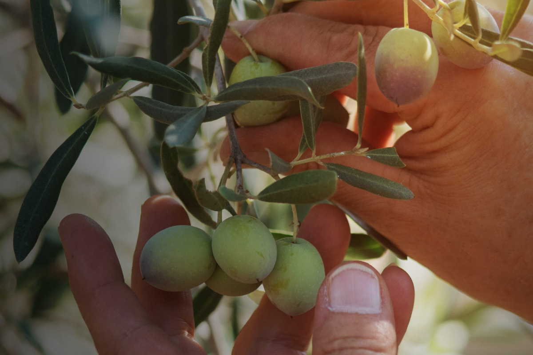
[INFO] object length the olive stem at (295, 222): 1.1cm.
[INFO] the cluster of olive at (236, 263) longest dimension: 5.1cm.
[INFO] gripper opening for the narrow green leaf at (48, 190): 0.9cm.
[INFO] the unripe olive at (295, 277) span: 2.2cm.
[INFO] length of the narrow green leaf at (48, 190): 4.9cm.
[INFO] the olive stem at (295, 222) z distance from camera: 14.9cm.
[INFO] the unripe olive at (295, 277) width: 1.5cm.
